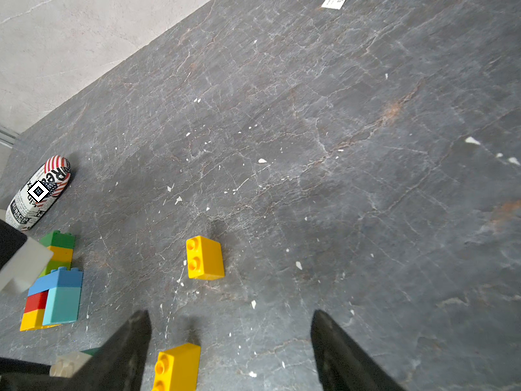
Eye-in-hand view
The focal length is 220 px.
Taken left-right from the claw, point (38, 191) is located 0.33m to the left.
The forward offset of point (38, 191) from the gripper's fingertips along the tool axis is 0.27m.
